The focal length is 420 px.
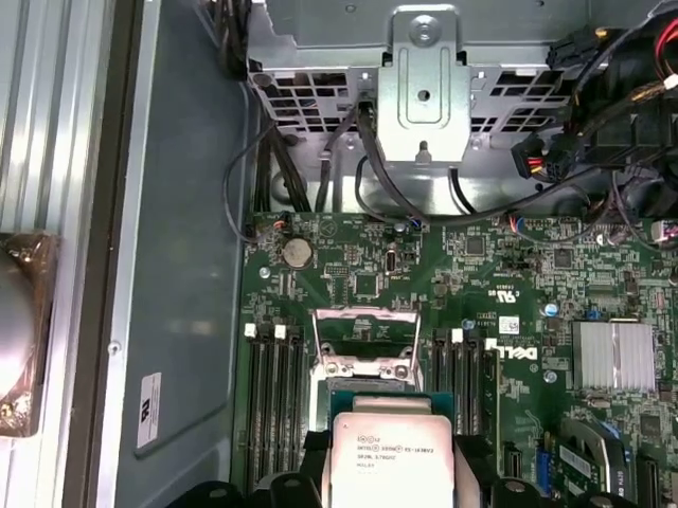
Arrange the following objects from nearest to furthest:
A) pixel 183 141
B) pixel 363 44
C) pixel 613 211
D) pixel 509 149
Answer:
1. pixel 183 141
2. pixel 363 44
3. pixel 613 211
4. pixel 509 149

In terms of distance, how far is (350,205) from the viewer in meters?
0.313

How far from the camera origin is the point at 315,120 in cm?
29.4

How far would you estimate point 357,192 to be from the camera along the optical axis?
25.2cm

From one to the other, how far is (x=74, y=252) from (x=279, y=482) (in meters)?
0.311

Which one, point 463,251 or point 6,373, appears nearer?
point 463,251

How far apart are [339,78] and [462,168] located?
0.119 meters

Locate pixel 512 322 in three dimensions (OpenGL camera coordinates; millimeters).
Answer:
(116, -42, -280)

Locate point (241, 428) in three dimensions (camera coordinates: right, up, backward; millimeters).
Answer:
(-67, -116, -287)

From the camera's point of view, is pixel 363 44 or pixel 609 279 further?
pixel 609 279

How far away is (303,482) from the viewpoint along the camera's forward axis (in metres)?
0.111

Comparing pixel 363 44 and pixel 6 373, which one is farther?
pixel 6 373

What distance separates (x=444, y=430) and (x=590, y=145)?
0.169m

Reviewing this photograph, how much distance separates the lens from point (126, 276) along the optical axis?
0.151 meters

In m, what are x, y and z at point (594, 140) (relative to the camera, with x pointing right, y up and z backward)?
(0.133, 0.062, -0.215)

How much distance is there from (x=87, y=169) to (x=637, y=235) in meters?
0.416

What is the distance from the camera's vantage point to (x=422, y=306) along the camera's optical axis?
287mm

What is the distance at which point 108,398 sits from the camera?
0.147m

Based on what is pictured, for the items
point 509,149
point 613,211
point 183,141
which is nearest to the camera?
point 183,141

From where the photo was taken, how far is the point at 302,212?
31.2 cm

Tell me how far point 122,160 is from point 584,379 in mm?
282

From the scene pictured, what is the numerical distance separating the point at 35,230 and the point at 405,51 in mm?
323

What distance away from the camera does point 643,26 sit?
0.205 meters
